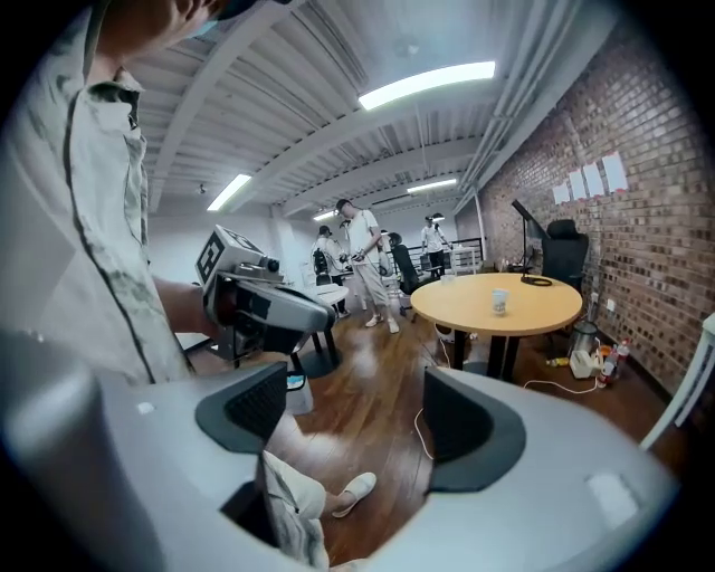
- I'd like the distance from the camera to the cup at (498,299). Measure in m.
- About 0.557 m.
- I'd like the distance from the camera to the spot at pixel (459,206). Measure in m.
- About 4.430 m.
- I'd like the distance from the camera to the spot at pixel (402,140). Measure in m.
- About 2.381 m.
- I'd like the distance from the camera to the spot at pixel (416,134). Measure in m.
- About 2.221 m.
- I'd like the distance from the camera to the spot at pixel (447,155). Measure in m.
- About 2.435 m.
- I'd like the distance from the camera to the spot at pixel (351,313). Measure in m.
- About 3.086 m.
